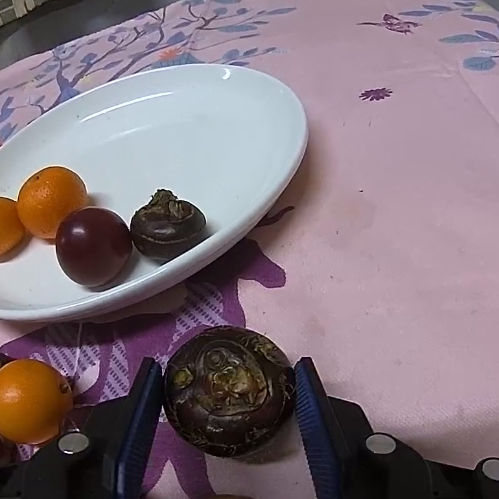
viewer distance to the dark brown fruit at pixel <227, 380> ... 0.11 m
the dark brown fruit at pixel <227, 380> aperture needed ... 0.04 m
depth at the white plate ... 0.26 m
